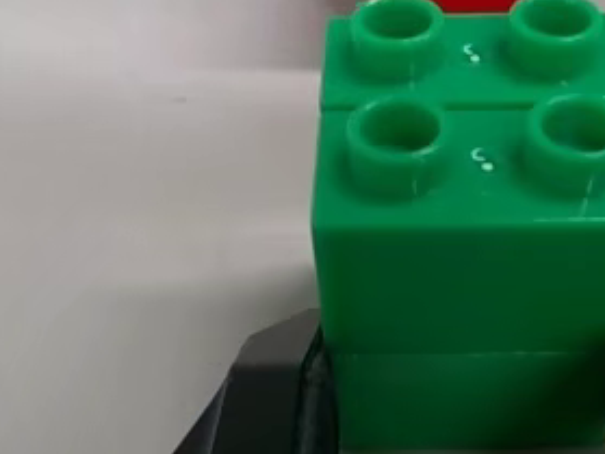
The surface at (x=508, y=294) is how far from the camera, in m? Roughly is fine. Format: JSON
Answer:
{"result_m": 0.08}
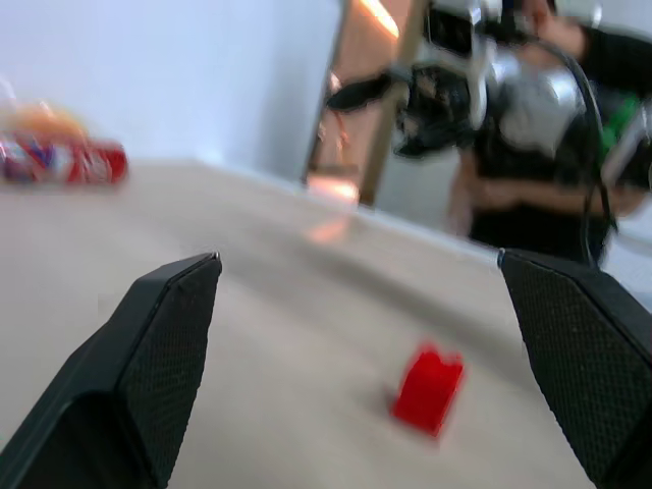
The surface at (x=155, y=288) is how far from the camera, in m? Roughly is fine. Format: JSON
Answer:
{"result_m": 0.07}
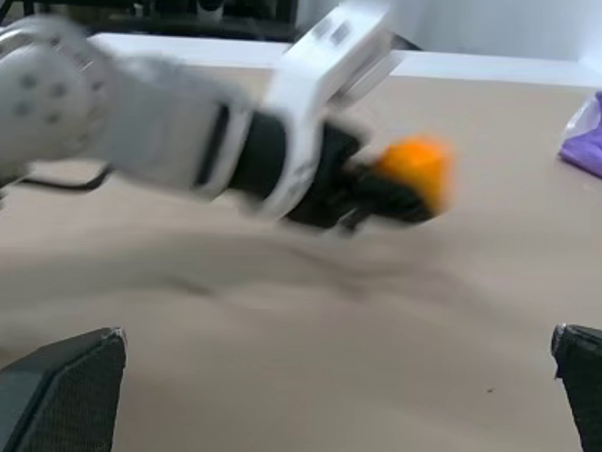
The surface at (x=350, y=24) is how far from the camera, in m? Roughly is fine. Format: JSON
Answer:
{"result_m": 0.37}
